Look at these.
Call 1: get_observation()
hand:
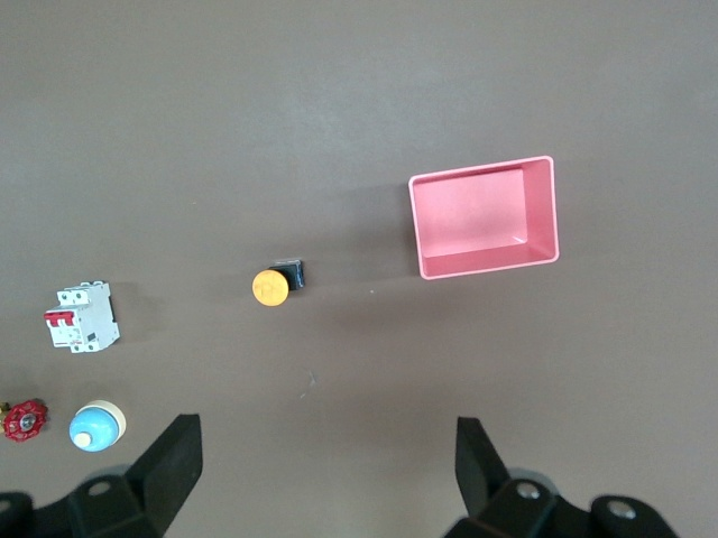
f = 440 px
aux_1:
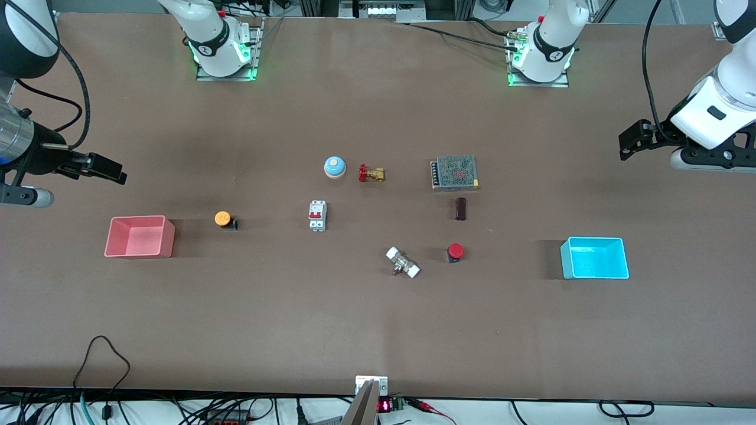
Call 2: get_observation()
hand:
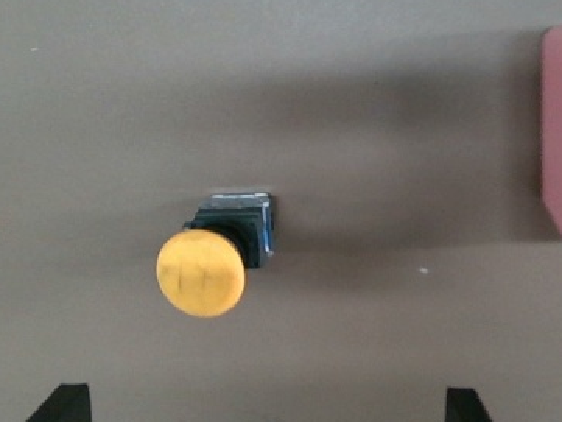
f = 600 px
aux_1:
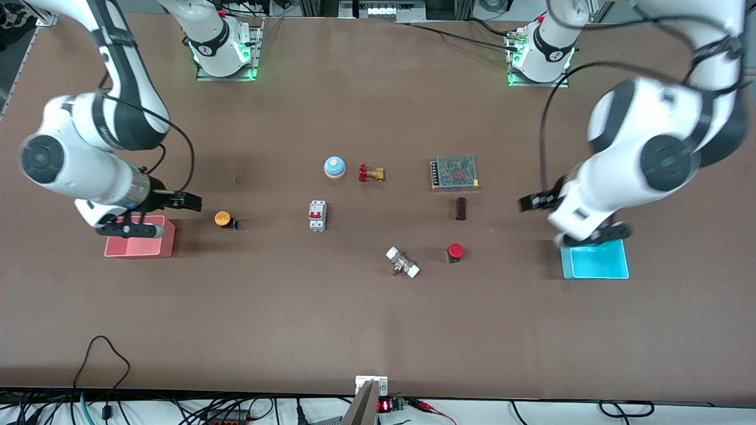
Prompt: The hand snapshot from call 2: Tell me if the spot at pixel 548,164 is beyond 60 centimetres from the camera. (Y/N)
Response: N

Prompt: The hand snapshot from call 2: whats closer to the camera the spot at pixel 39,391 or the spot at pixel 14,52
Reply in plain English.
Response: It looks like the spot at pixel 14,52 is nearer.

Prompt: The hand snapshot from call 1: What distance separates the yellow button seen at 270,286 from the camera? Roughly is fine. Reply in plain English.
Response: The yellow button seen at 270,286 sits about 46 centimetres away.

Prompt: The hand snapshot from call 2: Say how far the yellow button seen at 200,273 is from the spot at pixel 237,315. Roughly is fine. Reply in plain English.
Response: Roughly 10 centimetres.

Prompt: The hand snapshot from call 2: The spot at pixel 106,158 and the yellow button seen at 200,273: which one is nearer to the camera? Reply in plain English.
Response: Pretty sure it's the yellow button seen at 200,273.

